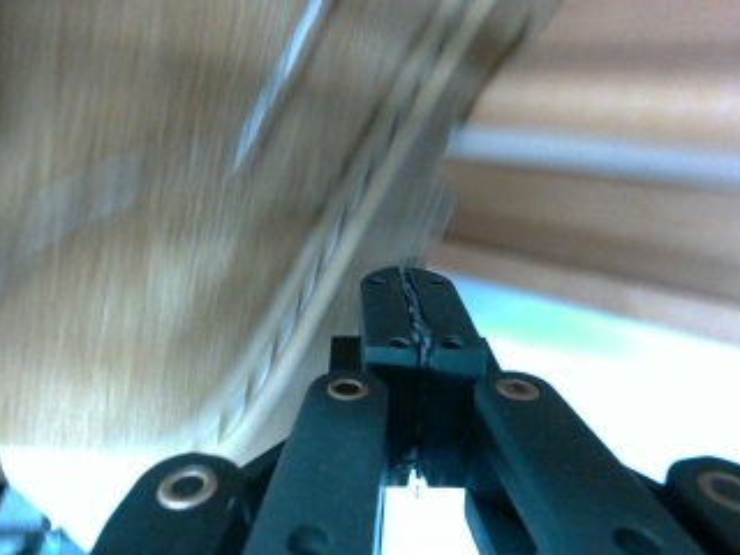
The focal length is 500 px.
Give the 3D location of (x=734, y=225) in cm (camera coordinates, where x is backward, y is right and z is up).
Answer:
(-25.4, 18.2, 2.6)

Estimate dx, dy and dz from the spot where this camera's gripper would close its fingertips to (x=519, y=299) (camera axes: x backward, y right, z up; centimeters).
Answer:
(-18.1, 8.0, -0.6)

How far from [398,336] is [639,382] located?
0.221 m

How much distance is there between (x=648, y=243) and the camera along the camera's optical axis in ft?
0.878

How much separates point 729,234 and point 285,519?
0.280m

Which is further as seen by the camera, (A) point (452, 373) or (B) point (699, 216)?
(B) point (699, 216)

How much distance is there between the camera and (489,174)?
0.320 meters

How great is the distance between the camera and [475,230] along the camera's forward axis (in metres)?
0.315

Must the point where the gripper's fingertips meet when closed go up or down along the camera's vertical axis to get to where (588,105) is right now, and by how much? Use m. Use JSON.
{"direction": "up", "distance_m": 0.109}

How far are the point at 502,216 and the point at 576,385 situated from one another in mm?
107

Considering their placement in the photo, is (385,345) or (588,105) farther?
(588,105)

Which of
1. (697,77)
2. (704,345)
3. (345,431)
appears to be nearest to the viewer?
(345,431)

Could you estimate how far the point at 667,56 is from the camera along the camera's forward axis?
11.24 inches

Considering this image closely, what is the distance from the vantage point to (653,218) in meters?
0.271

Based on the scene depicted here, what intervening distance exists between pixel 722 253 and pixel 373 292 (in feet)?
0.751

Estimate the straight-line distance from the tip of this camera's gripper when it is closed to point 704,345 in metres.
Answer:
0.209

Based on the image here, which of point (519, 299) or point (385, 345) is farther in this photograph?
point (519, 299)

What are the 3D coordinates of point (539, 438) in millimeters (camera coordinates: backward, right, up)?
(-64, 22, -20)

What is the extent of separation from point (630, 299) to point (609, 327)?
1.8 centimetres

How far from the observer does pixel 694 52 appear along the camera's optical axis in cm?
28.0

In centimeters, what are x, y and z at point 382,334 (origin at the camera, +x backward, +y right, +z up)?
(-8.4, 0.2, -0.9)

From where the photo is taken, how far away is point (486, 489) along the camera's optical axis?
7.6cm

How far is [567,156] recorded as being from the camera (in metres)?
0.300

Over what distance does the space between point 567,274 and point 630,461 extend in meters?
0.100

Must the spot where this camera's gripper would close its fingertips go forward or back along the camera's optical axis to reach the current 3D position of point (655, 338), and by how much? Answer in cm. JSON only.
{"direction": "forward", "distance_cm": 14.5}

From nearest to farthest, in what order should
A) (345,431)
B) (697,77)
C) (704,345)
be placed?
(345,431) → (704,345) → (697,77)

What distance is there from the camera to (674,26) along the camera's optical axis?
0.288 metres
